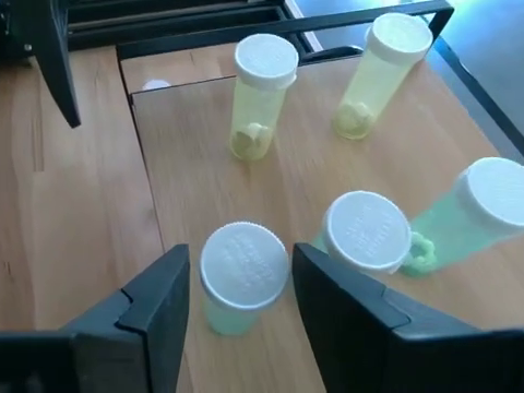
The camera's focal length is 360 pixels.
the cap at pixel 367,236 z distance from camera - 107 mm
the small white-capped bottle at pixel 265,54 width, estimated - 23 mm
the small white-capped bottle at pixel 265,54 tip-to-tip length - 62 mm
